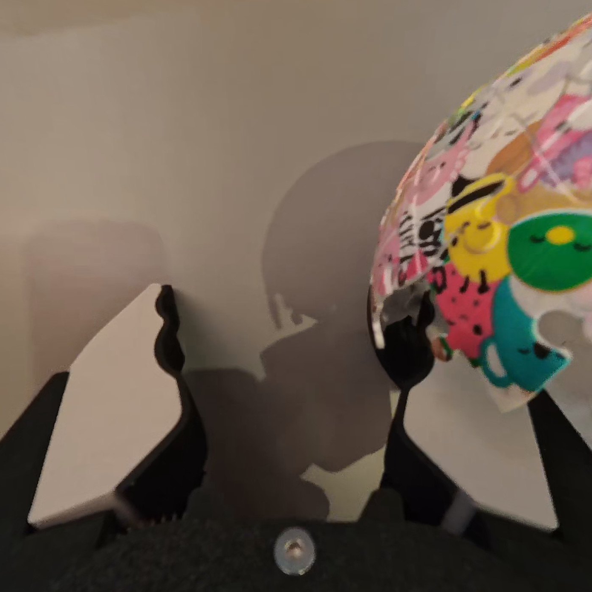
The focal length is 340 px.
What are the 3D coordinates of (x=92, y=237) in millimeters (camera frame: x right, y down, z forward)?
(-82, -23, 140)

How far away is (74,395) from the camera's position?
76mm

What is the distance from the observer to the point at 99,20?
0.497 ft

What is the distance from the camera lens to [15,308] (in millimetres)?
132

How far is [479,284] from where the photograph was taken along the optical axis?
5.7cm

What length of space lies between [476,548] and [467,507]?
10 millimetres

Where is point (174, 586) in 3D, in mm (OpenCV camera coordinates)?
(-16, 39, 44)

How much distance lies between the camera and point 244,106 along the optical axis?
15.6 centimetres

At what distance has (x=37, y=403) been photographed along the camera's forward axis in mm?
74

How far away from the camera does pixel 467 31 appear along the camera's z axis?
0.578 feet

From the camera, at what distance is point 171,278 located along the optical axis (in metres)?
0.142

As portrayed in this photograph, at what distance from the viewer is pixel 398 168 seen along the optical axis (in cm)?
16.2

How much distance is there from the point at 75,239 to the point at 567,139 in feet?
0.507

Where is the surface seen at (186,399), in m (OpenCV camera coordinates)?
(-0.025, 0.023, 0.076)
